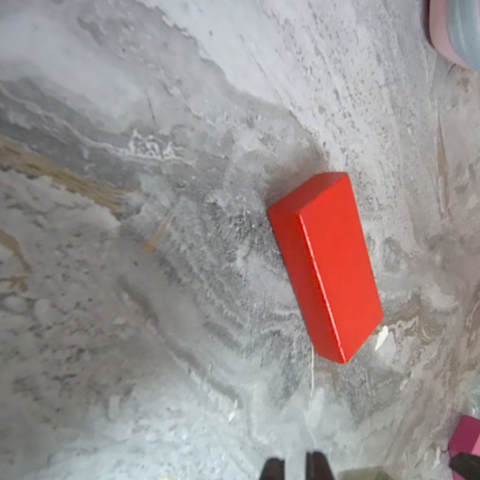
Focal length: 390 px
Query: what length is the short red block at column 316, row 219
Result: 0.063 m
